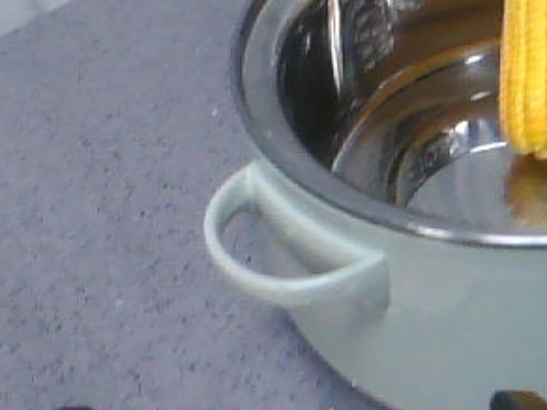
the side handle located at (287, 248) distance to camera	13.5 inches
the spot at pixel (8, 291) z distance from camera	19.7 inches
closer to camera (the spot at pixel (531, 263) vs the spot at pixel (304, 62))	the spot at pixel (531, 263)
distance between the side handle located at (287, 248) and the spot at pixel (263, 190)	0.9 inches
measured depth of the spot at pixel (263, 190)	13.4 inches
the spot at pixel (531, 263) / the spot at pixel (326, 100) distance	6.0 inches
